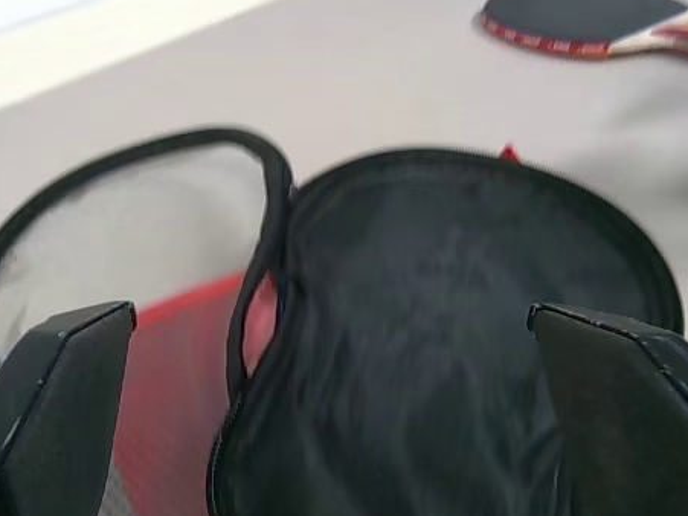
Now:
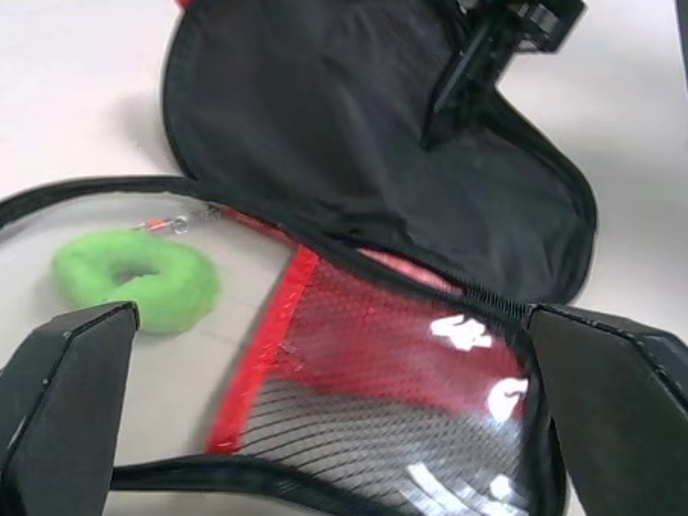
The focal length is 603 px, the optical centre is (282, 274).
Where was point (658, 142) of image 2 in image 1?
out of view
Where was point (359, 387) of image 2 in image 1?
hidden
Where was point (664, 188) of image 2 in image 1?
out of view
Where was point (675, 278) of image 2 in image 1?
out of view
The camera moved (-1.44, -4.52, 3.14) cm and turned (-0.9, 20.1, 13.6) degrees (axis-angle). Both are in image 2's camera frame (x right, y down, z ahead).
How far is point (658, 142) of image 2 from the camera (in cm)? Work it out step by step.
Match in image 1: out of view, so can't triangulate
Depth ~ 36.9 cm
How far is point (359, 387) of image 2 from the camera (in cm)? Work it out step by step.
Match in image 1: hidden, so can't triangulate
Depth ~ 23.6 cm
